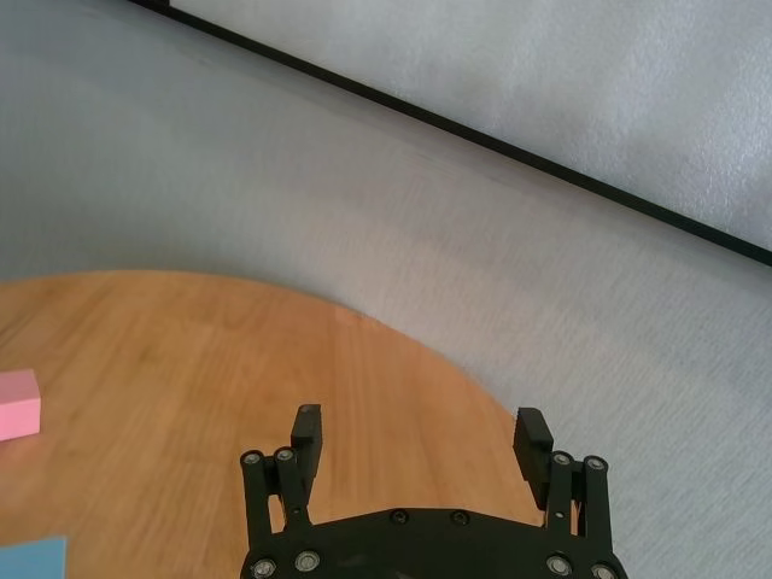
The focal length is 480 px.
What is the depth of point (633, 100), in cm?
40.3
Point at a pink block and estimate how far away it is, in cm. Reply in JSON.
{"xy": [19, 395], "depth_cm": 29.1}
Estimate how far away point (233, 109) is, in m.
0.574
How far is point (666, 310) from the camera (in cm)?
46.2
